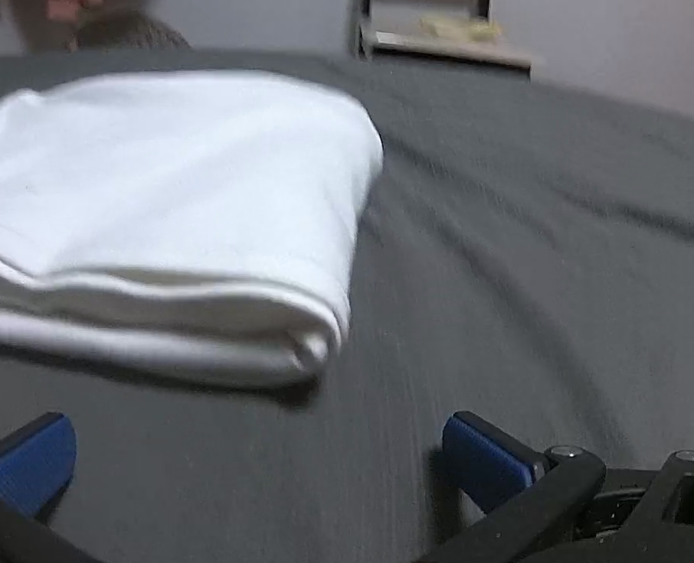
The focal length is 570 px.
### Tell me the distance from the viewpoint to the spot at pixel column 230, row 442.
0.147 meters

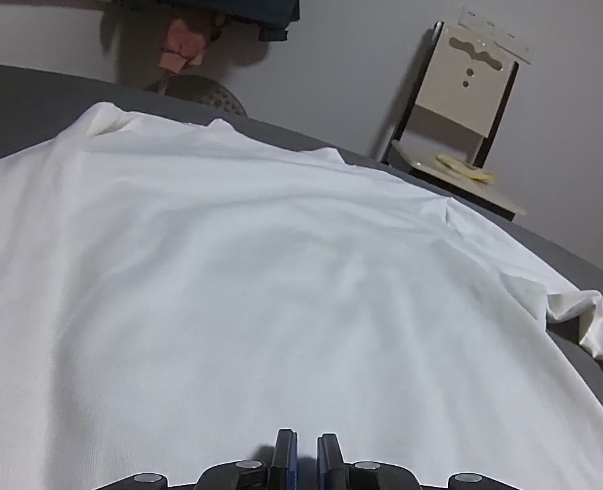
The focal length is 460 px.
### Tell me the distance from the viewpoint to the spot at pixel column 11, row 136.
0.333 meters

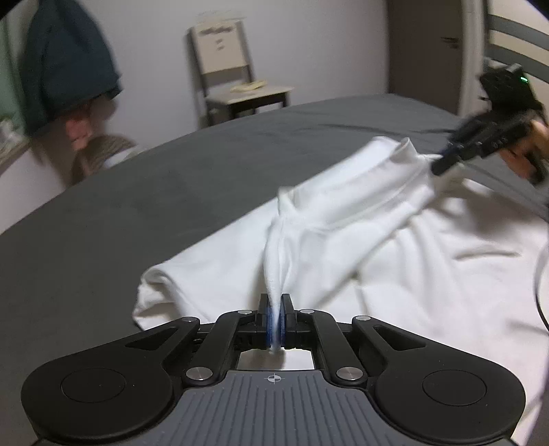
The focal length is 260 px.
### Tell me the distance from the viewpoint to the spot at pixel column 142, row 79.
1.153 meters

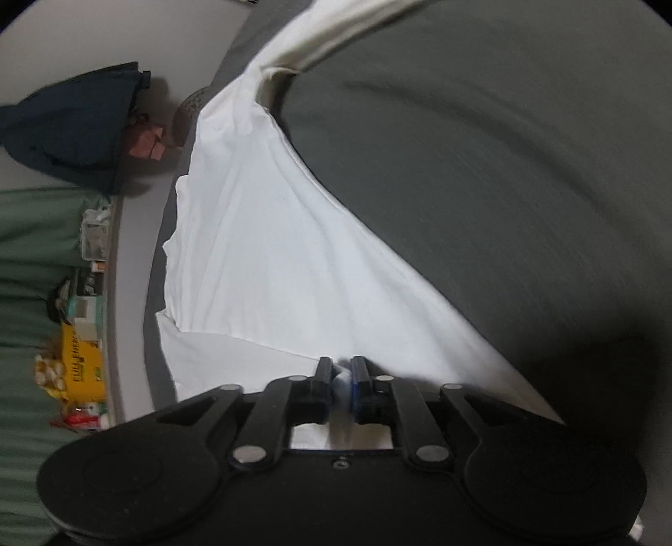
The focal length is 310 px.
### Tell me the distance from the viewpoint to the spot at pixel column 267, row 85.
0.219 meters

